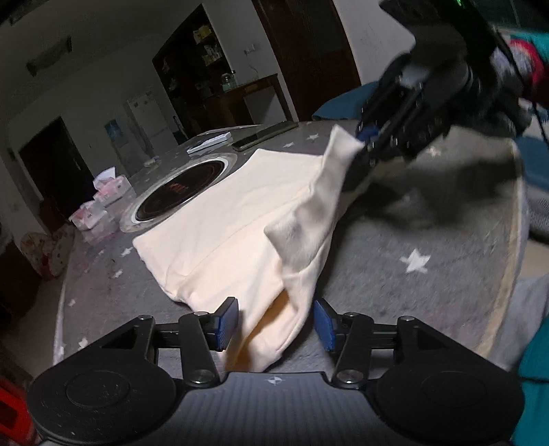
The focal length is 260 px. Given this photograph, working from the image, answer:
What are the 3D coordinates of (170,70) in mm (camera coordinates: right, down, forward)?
(-1892, -3054, 3531)

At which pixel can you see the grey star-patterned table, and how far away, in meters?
(429, 240), 0.187 meters

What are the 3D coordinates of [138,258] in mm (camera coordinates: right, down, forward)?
(-206, 26, 344)

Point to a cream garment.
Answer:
(240,220)

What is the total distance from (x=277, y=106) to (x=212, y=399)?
3.007m

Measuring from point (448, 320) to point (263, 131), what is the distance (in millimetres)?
603

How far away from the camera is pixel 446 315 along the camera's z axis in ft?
0.441

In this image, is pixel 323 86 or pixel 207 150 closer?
pixel 207 150

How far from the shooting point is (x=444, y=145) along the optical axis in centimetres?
29.5

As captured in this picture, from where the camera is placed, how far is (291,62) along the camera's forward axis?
208.4 centimetres

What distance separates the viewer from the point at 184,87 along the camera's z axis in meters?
3.717

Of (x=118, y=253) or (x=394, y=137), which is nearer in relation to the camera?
(x=394, y=137)

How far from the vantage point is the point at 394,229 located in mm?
213

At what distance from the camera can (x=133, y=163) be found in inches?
161.59

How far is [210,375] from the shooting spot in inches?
2.38

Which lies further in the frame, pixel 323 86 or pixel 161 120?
pixel 161 120

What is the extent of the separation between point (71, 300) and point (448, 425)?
50.7cm

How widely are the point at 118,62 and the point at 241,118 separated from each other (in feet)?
9.815

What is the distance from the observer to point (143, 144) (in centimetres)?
400.6
